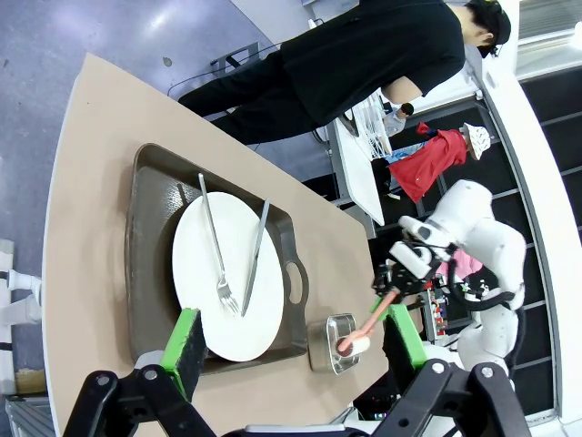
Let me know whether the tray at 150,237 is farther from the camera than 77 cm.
No

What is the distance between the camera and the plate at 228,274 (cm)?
49.0 cm

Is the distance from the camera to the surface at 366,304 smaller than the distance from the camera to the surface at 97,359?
No

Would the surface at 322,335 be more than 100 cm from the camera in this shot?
No

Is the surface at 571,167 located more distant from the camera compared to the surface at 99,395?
Yes

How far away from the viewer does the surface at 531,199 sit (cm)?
340.2 cm

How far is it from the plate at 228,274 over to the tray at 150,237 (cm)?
14.4 cm

